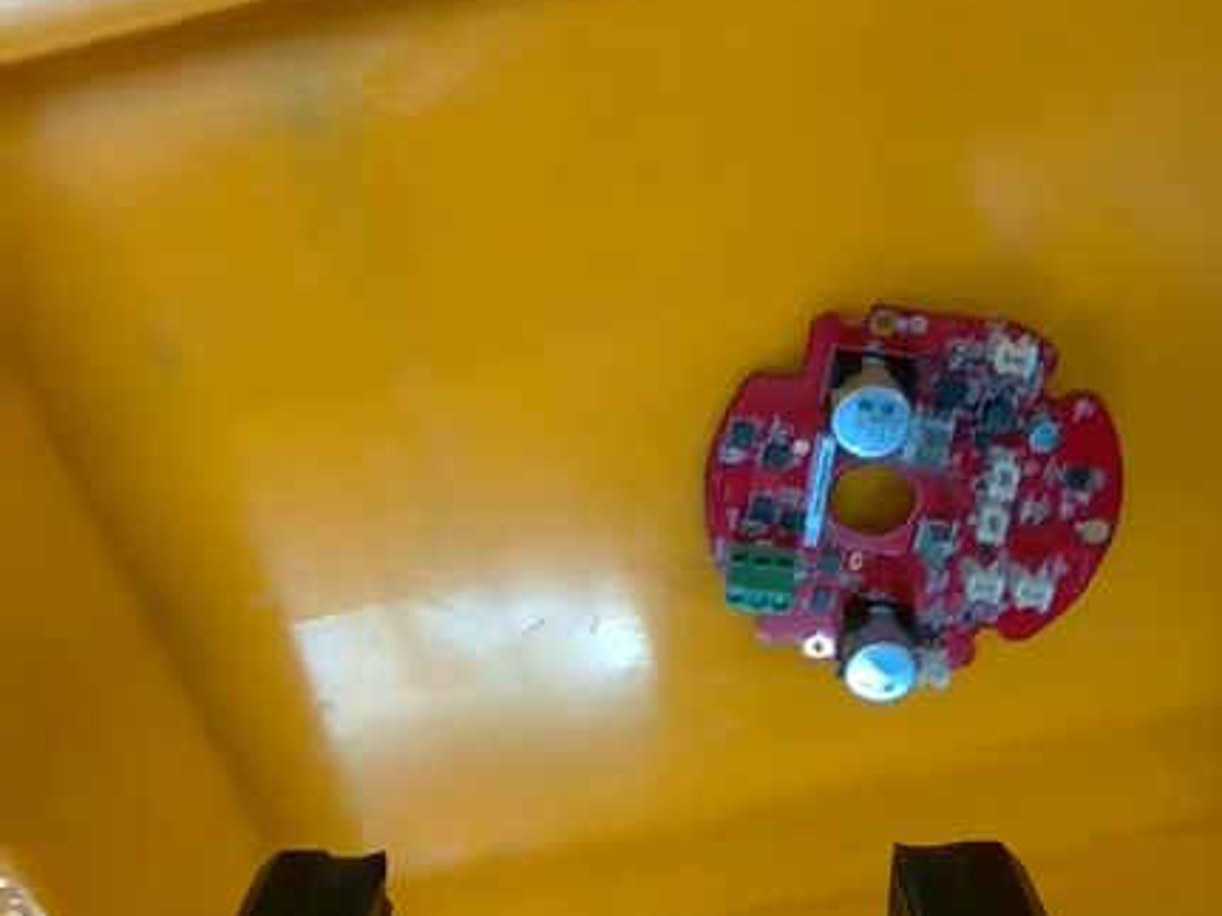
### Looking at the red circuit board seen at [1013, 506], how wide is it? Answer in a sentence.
Measured across, the red circuit board seen at [1013, 506] comes to 9.1 cm.

